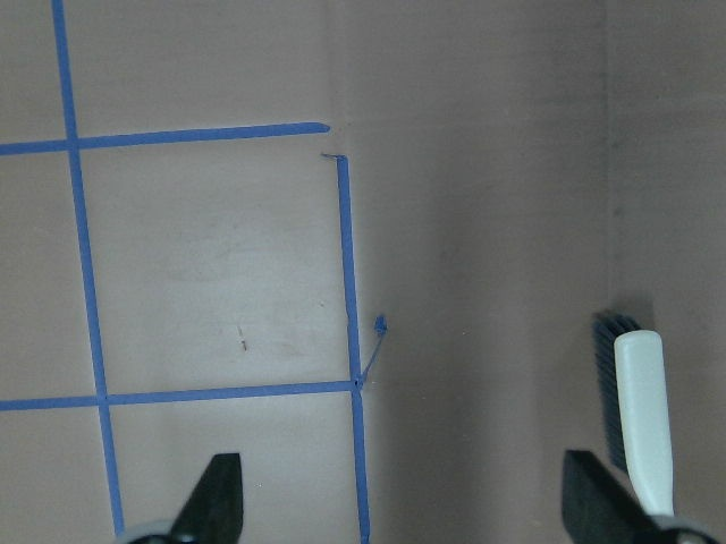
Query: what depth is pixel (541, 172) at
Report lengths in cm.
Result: Depth: 47.3 centimeters.
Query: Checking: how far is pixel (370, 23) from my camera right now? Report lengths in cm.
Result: Maybe 46.0 centimeters.
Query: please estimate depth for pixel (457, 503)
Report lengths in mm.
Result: Roughly 508 millimeters.
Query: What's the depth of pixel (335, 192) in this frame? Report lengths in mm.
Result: Its depth is about 476 millimeters.
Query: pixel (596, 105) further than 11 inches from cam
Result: yep
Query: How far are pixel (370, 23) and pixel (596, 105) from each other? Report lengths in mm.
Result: approx 212 millimeters
